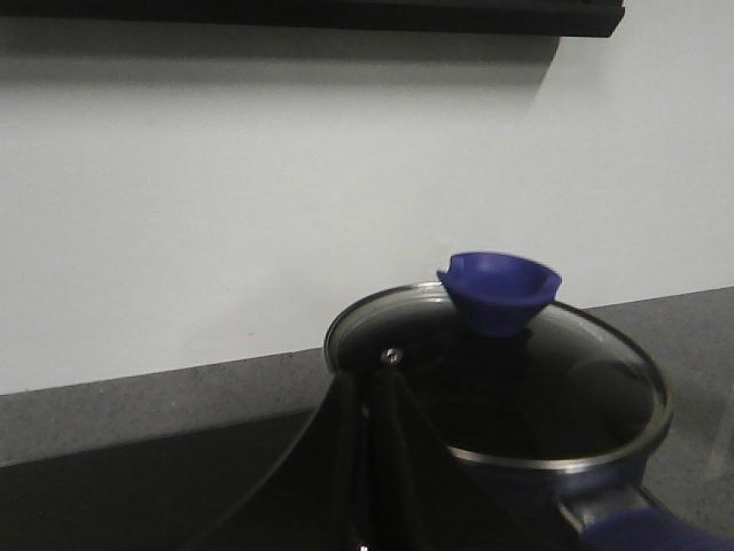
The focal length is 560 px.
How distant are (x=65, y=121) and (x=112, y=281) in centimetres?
13.1

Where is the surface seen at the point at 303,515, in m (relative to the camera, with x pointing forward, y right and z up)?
(0.066, -0.007, -0.030)

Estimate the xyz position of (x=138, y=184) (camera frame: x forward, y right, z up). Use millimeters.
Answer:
(443, -179, 53)

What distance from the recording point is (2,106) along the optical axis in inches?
15.47

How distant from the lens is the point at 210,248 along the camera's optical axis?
0.48 metres

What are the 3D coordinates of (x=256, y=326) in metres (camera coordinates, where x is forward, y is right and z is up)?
(0.528, -0.104, -0.069)

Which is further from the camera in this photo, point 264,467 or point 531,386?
point 264,467

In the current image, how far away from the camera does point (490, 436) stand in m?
0.23

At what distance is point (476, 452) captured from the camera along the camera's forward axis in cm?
21.7

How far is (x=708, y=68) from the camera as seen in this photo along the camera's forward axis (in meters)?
0.59

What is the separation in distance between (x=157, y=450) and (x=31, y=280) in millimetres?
165

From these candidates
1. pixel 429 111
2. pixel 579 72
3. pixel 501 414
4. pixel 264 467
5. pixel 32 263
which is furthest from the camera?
pixel 579 72

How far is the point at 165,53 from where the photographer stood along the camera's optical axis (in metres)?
0.42

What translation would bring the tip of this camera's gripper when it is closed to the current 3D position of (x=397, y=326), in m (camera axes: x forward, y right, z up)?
(0.193, 0.017, -0.007)

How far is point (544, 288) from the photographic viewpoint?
0.882ft

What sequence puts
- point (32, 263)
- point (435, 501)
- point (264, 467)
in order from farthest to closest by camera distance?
1. point (32, 263)
2. point (264, 467)
3. point (435, 501)

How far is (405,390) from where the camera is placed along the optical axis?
0.10 m

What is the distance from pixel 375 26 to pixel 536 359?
0.861 ft

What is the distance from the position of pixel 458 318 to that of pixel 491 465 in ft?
0.36

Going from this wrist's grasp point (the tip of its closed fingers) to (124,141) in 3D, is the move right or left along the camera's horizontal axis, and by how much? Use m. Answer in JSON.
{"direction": "left", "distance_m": 0.182}

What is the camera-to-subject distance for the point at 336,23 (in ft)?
1.30

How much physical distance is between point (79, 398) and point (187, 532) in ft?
0.58

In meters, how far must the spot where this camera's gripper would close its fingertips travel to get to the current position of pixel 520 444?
0.13

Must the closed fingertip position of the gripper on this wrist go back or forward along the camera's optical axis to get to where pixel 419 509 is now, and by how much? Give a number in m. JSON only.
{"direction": "back", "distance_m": 0.048}

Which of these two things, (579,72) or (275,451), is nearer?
(275,451)

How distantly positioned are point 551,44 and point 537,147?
0.10 m

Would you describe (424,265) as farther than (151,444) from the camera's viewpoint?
Yes
